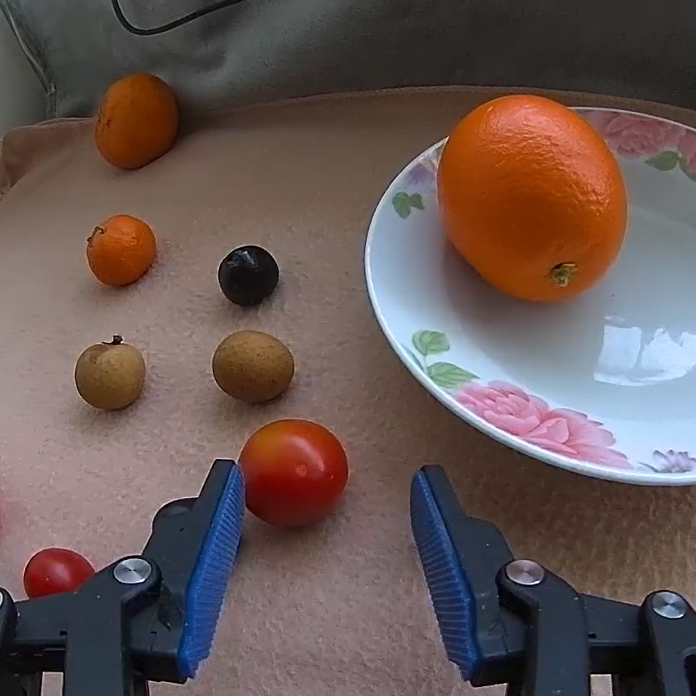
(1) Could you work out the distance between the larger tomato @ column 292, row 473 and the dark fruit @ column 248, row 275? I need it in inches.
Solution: 3.8 inches.
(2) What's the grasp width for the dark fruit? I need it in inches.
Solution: 1.0 inches.
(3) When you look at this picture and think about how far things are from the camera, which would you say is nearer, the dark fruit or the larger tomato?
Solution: The larger tomato.
